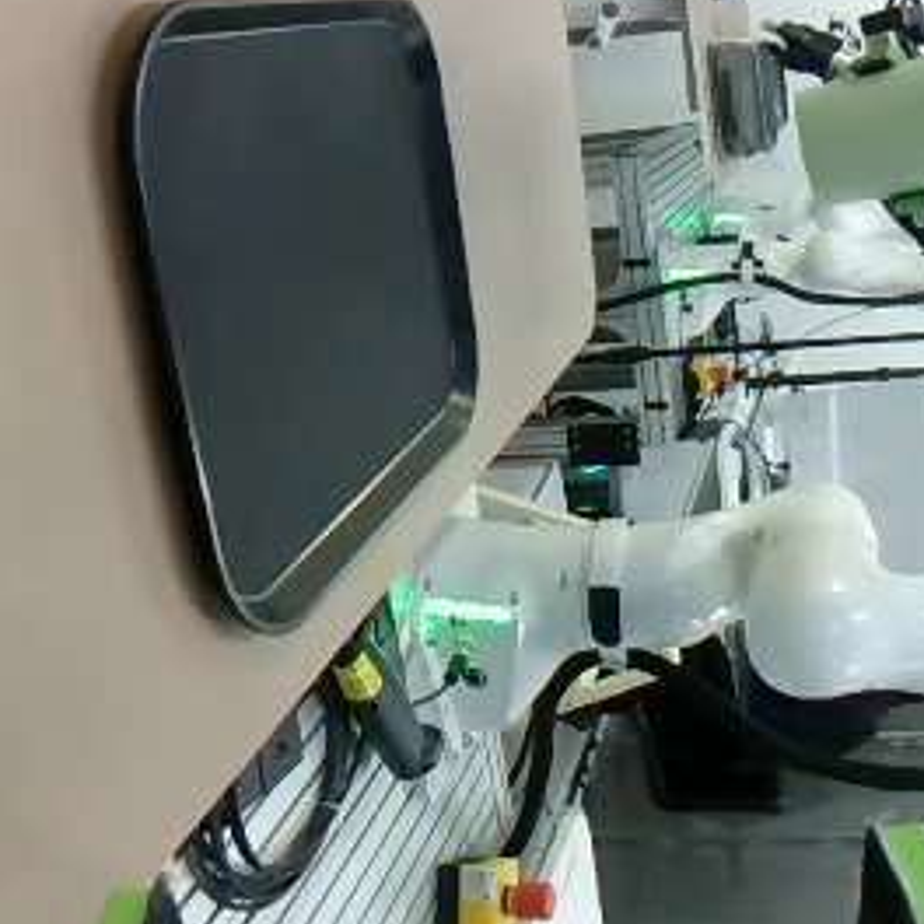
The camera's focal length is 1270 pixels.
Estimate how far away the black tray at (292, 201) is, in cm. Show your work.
Physical size: about 26.2 cm
Opposite edges: (263, 1), (346, 561)
Size in pixels = sqrt((346 - 263)^2 + (561 - 1)^2) = 566 px
Distance from the camera = focal length * physical size / size in pixels = 1270 * 26.2 / 566 = 58.8 cm
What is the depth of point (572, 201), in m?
1.147
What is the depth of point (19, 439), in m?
0.378
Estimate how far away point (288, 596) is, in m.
0.537
